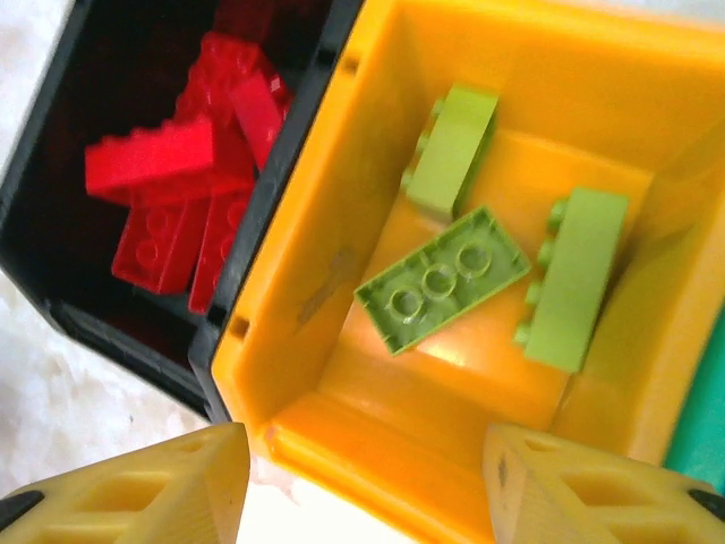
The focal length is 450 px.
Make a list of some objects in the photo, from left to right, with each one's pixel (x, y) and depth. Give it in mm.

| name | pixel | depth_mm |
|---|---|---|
| black plastic bin | [117, 67] | 189 |
| red toy brick | [158, 251] | 217 |
| red toy brick | [199, 158] | 174 |
| red toy brick | [223, 61] | 218 |
| red toy brick | [227, 211] | 208 |
| red toy brick | [261, 104] | 197 |
| green toy brick | [448, 158] | 171 |
| green toy brick | [474, 258] | 176 |
| green toy brick | [578, 262] | 155 |
| yellow plastic bin | [634, 107] | 139 |
| green toy brick | [697, 451] | 102 |

